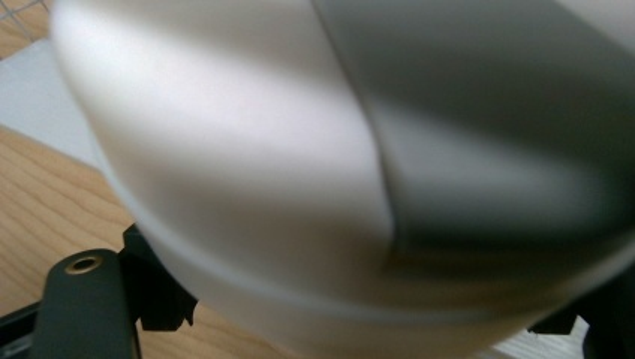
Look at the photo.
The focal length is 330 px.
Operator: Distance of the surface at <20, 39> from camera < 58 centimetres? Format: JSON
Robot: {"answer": true}
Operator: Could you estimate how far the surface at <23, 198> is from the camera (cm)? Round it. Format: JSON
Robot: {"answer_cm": 18}
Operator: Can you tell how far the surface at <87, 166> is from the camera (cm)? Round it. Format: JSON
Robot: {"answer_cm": 18}
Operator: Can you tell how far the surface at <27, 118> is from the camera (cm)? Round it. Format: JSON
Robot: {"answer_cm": 20}
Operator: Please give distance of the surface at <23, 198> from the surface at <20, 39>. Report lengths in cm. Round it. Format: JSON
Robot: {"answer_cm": 19}
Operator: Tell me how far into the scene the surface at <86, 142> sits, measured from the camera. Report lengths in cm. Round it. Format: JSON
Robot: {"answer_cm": 19}
